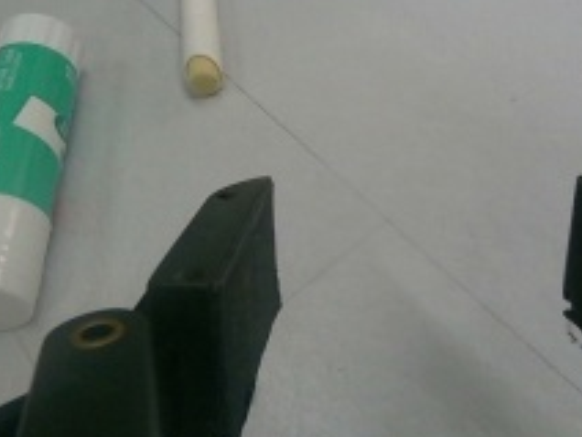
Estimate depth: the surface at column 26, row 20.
7.6 inches.
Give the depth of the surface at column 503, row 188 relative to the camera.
6.5 inches.
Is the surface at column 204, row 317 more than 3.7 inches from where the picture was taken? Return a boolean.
False
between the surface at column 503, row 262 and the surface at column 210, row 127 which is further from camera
The surface at column 210, row 127.
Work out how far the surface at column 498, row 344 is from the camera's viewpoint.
5.6 inches.
